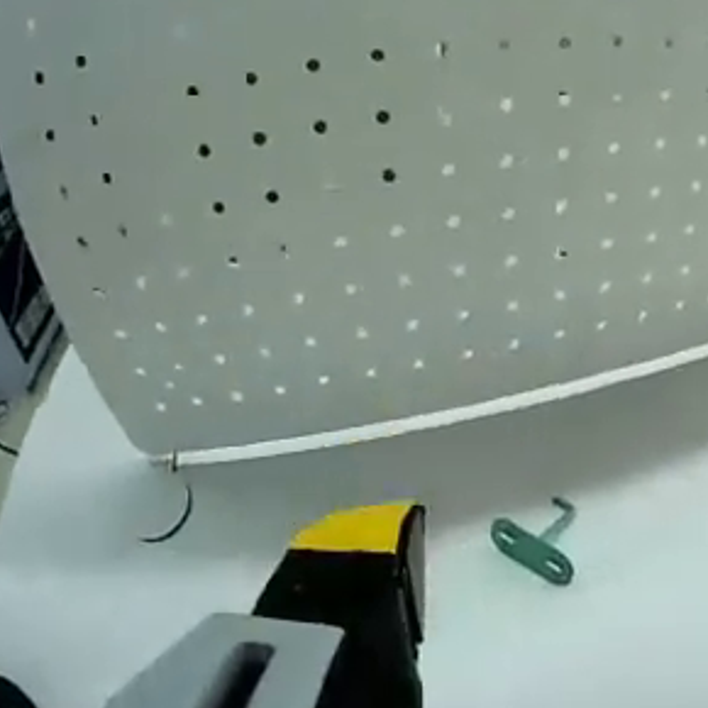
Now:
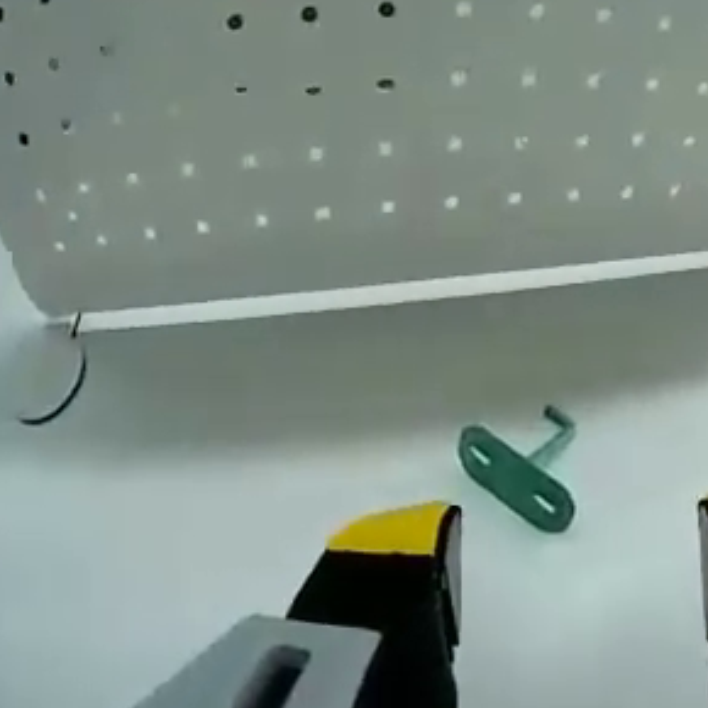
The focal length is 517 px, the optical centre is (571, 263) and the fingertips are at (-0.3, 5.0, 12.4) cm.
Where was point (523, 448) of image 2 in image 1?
[536, 530]
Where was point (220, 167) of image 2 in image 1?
[274, 305]
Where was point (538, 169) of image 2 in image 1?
[529, 280]
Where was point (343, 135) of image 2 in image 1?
[369, 272]
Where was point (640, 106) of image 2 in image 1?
[605, 216]
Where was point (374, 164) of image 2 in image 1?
[397, 293]
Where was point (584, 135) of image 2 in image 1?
[560, 247]
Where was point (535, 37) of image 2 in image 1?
[509, 181]
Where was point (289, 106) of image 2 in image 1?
[323, 255]
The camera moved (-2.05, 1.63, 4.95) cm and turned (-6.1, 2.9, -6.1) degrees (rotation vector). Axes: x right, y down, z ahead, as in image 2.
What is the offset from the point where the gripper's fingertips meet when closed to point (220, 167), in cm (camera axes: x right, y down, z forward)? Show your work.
Same point in image 1: (274, 305)
Lens distortion: too large to triangulate
Depth: about 15.5 cm
Right of the camera: about -12.8 cm
Down from the camera: about -3.5 cm
Offset = (right, down, depth) - fingertips = (-12.8, -3.5, 15.5) - (-0.3, 5.0, 12.4) = (-12.5, -8.5, 3.1) cm
Between the fingers? no
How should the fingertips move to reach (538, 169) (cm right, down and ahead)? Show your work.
Same point in image 1: (529, 280)
Lens distortion: small
With the camera's turn undone = (529, 280) rotated by (6.1, -2.9, 6.1) degrees = (504, 219)
Shift in y = 219 - 169 = 50 px
Pixels from centre = 219 - 263 = -44 px
Depth = (focal length * move down - pixels from centre * move ahead) / shift = (517 * 1.63 - (-44) * 4.95) / 50 = (842.71 - (-217.8)) / 50 = 1060.51 / 50 = 21.2 cm
Right of the camera = (x - centre x) * depth / focal length = (538 - 571) * 21.2 / 517 = -1.4 cm
Down from the camera = (y - centre y) * depth / focal length = (169 - 263) * 21.2 / 517 = -3.9 cm
Offset = (right, down, depth) - fingertips = (-1.4, -3.9, 21.2) - (-0.3, 5.0, 12.4) = (-1.1, -8.9, 8.8) cm
Between the fingers? no
